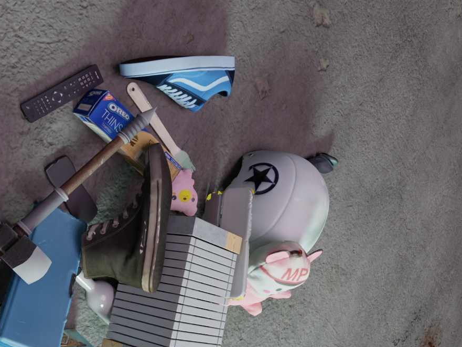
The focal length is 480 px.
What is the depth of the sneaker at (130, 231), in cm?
75.8
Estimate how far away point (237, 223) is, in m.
0.886
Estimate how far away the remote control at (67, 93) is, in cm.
73.1
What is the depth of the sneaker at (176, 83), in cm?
83.0
